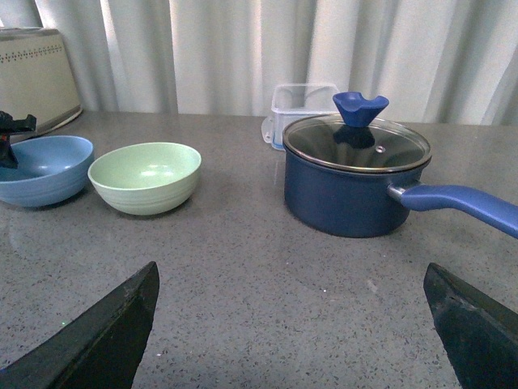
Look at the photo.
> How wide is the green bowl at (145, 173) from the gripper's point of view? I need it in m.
0.117 m
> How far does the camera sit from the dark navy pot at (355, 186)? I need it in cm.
32.7 cm
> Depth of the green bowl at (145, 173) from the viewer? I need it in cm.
45.7 cm
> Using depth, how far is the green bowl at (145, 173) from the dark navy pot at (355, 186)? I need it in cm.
29.2 cm
